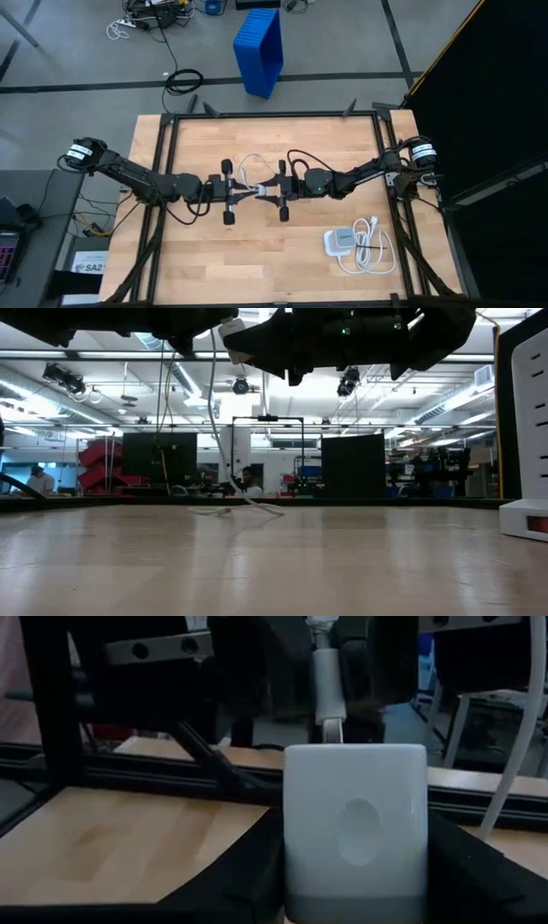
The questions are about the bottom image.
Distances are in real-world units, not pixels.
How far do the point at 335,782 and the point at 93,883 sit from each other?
1.152 feet

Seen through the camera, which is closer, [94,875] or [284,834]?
[284,834]

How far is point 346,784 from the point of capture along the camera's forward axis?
3.41 inches

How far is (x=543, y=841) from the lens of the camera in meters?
0.46

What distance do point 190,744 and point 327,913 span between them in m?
0.43

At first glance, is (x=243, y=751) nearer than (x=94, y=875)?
No

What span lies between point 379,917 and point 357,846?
0.053ft

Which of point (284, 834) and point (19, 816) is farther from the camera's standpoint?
point (19, 816)

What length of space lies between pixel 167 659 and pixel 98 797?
1.273ft

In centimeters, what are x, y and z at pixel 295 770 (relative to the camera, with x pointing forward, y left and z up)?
(8.9, -0.5, 0.0)

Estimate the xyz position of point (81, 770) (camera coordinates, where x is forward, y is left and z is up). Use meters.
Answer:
(0.520, 0.247, 0.001)

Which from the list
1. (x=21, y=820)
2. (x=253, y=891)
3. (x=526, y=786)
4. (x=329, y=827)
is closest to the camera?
(x=253, y=891)

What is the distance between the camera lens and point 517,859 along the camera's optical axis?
16.87 inches

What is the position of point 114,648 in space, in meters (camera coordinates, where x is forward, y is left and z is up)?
(0.168, 0.067, 0.051)

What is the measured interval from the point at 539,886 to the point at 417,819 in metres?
0.03

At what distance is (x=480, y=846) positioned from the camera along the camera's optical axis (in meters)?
0.08

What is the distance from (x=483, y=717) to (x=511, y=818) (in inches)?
107.93

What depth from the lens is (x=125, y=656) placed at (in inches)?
6.62

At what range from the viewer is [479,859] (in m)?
0.07

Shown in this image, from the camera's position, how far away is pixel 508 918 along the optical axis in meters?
0.06

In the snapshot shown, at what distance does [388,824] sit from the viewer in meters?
0.09

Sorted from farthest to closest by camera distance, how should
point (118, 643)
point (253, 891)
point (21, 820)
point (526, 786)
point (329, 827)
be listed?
1. point (526, 786)
2. point (21, 820)
3. point (118, 643)
4. point (329, 827)
5. point (253, 891)

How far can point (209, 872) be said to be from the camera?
0.234ft
